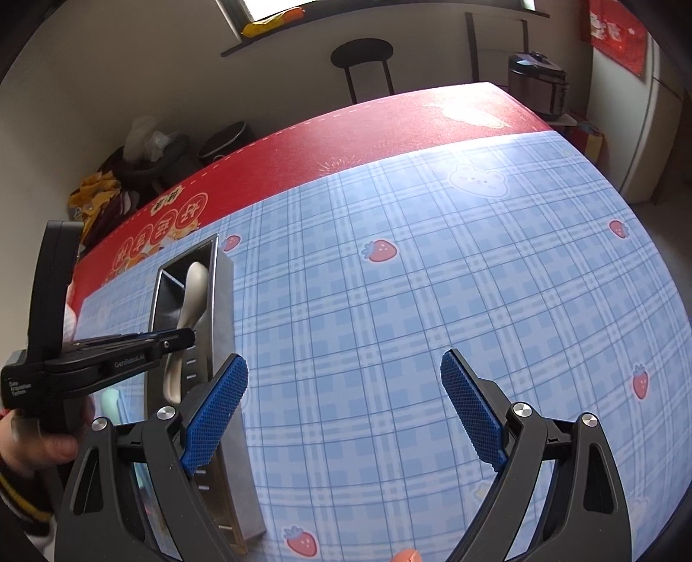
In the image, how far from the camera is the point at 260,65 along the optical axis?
29.79 inches

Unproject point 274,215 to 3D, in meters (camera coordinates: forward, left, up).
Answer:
(0.297, 0.077, 0.083)

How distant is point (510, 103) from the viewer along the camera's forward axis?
30.1 cm

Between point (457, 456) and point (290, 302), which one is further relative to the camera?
point (290, 302)

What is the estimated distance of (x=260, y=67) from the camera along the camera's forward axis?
2.510 ft

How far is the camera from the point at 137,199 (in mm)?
752

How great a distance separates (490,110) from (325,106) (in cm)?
88.7

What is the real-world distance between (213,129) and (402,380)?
1250 mm

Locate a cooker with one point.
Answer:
(536, 82)

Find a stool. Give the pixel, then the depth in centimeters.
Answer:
(363, 57), 73.6 centimeters

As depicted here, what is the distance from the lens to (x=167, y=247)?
351 millimetres

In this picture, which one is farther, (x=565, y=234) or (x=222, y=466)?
(x=565, y=234)

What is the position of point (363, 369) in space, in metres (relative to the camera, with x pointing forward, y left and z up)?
(0.185, -0.016, -0.059)

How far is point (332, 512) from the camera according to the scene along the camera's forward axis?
0.447ft

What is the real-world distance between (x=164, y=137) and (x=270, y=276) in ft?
3.210

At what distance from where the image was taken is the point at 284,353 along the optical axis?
209 mm

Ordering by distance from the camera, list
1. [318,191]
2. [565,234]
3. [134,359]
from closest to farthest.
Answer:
1. [134,359]
2. [565,234]
3. [318,191]

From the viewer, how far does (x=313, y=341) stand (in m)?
0.207

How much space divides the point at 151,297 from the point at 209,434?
32.3 cm

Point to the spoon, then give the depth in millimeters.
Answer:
(190, 298), 226 millimeters
